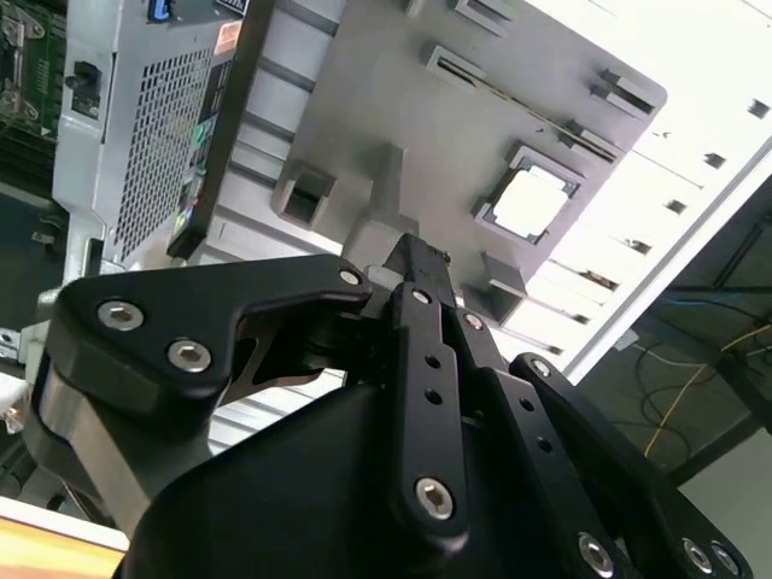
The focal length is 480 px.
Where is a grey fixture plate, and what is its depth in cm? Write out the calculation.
Location: (376, 97)
Edges: (320, 78), (597, 188)
Apparent span = √((597 - 320)² + (188 - 78)²) = 298 px
True span ≈ 21.5 cm
Depth = focal length × true span / apparent span = 480 × 21.5 / 298 = 34.6 cm
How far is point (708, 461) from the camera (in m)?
1.689
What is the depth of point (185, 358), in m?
0.072
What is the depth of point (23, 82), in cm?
31.6
